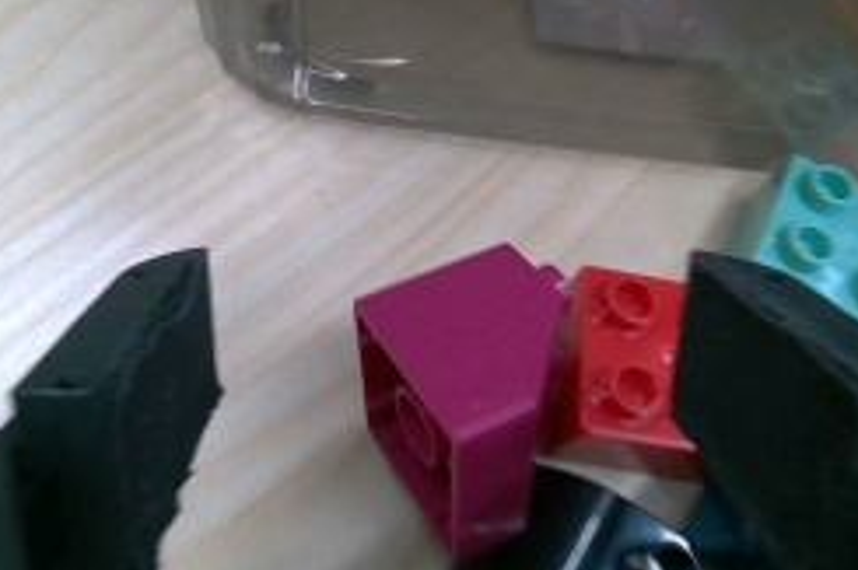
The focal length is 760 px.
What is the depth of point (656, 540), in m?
0.118
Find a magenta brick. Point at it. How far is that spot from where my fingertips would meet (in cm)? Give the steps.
Where the fingertips would meet: at (446, 316), depth ~ 11.4 cm
Magenta brick: at (457, 326), depth ~ 11.4 cm
Forward = object depth - fingertip depth = 11.4 - 11.4 = 0.0 cm
Right of the fingertips ~ 0.2 cm
Down from the fingertips ~ 0.2 cm
Straight-line distance = sqrt(forward**2 + right**2 + down**2) = sqrt(0.0**2 + 0.2**2 + 0.2**2) = 0.3 cm
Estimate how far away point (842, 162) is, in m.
0.167
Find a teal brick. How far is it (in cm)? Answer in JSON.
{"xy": [817, 229], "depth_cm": 14.6}
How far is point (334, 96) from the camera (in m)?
0.152
